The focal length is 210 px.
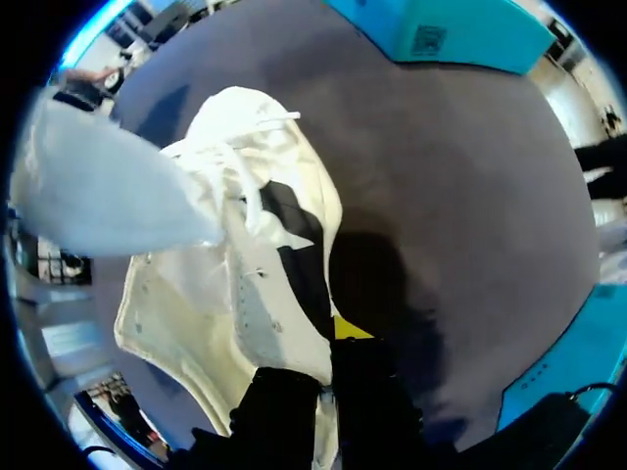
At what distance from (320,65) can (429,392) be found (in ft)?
1.19

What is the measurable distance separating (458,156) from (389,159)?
0.229 ft

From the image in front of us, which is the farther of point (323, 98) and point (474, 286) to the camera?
point (323, 98)

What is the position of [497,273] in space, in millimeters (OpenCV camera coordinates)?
(156, 30, 141)

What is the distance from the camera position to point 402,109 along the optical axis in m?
0.16

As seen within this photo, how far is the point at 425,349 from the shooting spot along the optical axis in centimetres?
14.5

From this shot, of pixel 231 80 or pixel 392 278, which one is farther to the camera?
pixel 231 80

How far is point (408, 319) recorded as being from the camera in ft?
0.49

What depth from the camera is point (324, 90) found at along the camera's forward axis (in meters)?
0.17

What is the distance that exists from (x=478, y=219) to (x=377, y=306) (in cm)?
11.8

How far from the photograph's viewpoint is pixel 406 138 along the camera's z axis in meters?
0.16

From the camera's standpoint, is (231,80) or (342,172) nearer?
(342,172)

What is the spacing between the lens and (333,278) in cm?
15.8

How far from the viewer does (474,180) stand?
0.487 feet

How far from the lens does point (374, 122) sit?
0.528ft

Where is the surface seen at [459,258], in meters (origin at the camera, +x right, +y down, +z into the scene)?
(0.111, 0.015, 0.147)

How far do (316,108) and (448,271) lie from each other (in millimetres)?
188
